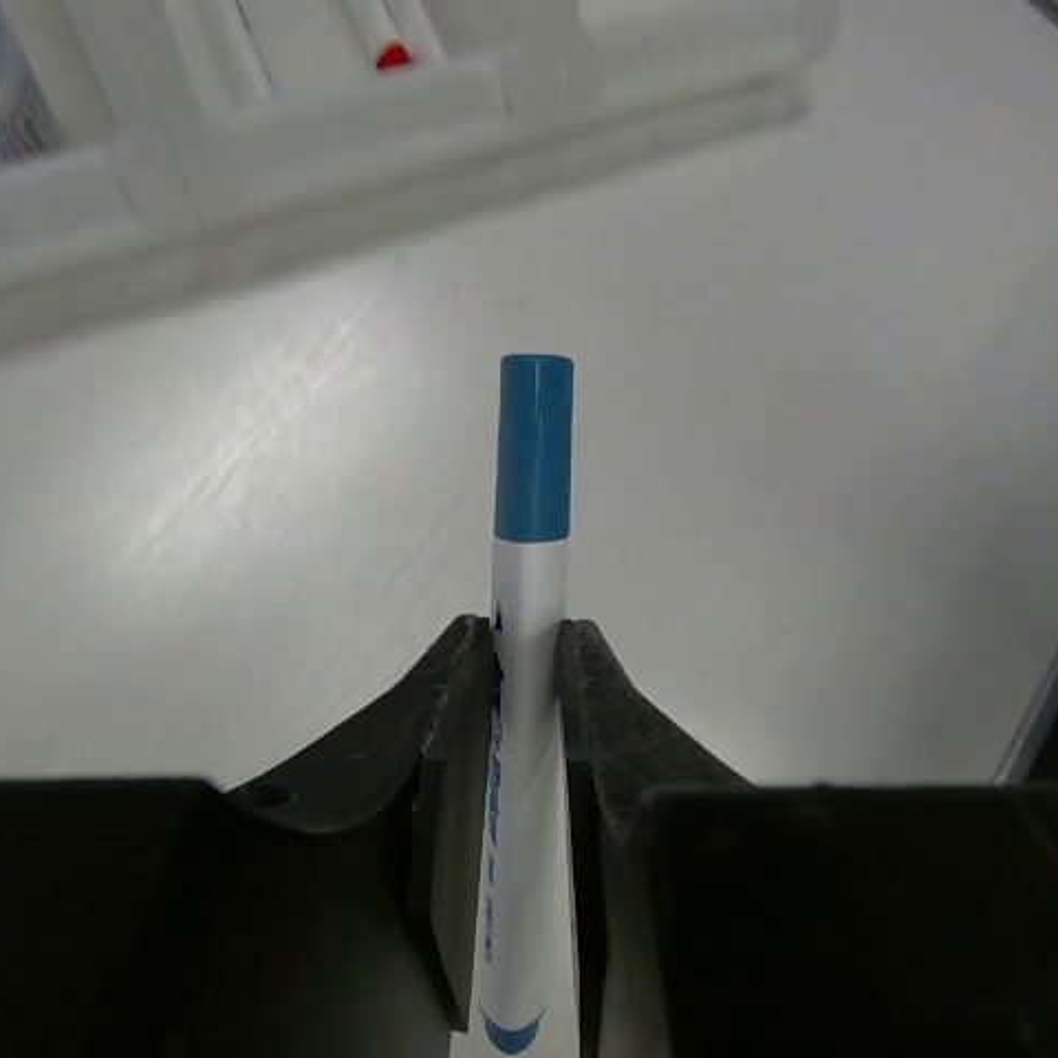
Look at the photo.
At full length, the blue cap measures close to 3 cm.
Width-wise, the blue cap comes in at 1 cm.
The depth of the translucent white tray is 25 cm.
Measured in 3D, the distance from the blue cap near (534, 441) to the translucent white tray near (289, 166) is 16 cm.
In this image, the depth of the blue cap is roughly 14 cm.
